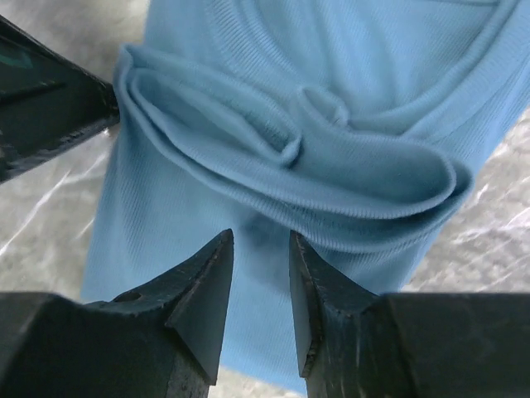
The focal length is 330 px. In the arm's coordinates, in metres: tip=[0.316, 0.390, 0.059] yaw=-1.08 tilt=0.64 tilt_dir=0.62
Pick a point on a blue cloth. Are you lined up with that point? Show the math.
Blue cloth: at (343, 122)
Going straight down, the gripper lands at: (266, 221)
Offset right in the picture ~ 0.038 m
Offset up in the picture ~ 0.051 m
Picture right, in the arm's axes = (cos(yaw), sin(yaw)) = (cos(-1.08), sin(-1.08)) = (0.471, -0.882)
Picture up, in the arm's axes = (-sin(yaw), cos(yaw)) = (0.882, 0.471)
Move = offset right * picture right + offset up * picture up = 0.038 * (0.471, -0.882) + 0.051 * (0.882, 0.471) = (0.063, -0.009) m
New position = tip + move = (0.316, 0.390) + (0.063, -0.009) = (0.379, 0.381) m
Length of the move = sqrt(0.063**2 + (-0.009)**2) = 0.064 m
Lined up (within 0.02 m)? 0.064 >= 0.02, so no
